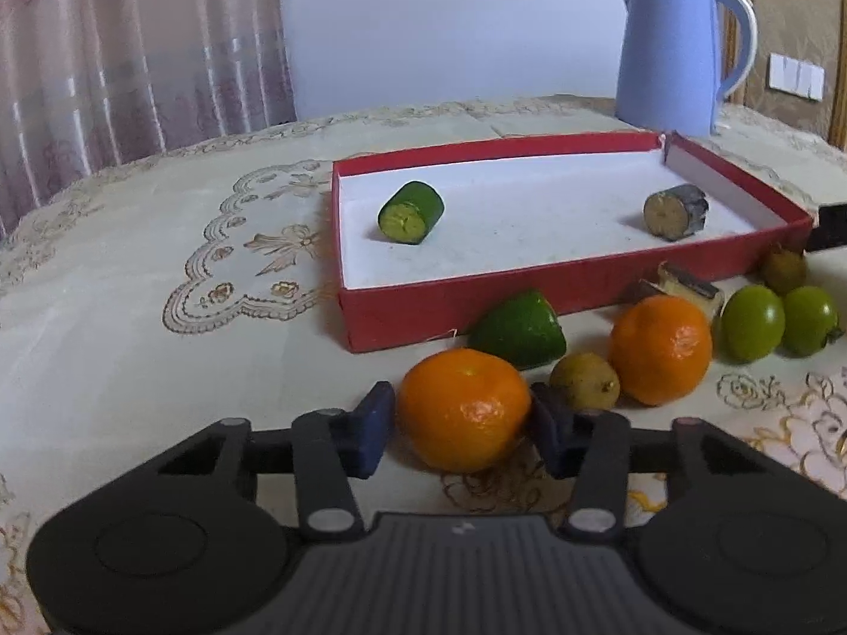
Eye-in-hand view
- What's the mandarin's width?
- 4.0 centimetres
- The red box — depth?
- 19.9 centimetres
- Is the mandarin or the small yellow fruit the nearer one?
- the mandarin
